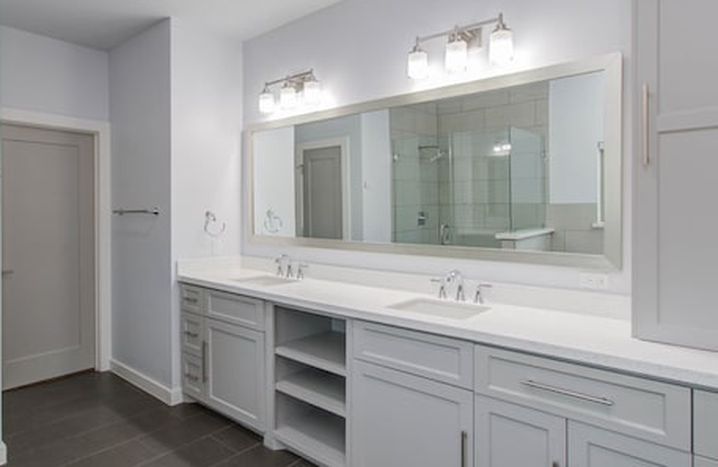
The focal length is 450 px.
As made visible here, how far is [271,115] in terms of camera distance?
3376 millimetres

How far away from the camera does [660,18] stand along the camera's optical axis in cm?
151

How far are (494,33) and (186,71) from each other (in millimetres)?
2171

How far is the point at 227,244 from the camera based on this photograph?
3510 millimetres

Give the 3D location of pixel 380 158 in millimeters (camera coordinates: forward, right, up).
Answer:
(2731, 127, 460)

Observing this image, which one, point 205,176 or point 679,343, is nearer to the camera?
point 679,343

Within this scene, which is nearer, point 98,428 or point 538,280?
point 538,280

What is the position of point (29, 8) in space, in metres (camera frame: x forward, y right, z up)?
(2.90, -2.22, 1.51)

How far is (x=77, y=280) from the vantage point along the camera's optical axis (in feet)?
12.4

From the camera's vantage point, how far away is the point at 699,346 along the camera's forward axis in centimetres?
149

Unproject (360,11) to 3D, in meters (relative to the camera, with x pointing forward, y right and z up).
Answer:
(2.79, 0.00, 1.39)

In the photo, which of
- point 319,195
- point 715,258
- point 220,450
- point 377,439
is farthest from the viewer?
point 319,195

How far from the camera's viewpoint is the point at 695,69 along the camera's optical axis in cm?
146

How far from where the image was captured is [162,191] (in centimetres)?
320

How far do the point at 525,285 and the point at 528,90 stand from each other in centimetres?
92

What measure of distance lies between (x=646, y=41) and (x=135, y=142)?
131 inches

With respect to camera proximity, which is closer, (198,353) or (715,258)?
(715,258)

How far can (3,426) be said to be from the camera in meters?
2.82

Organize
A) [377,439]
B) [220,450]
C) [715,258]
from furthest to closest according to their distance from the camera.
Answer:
[220,450], [377,439], [715,258]

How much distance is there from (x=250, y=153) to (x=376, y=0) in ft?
4.79

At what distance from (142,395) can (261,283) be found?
4.47ft

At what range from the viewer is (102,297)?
3776 millimetres

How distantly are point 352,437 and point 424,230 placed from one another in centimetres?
112
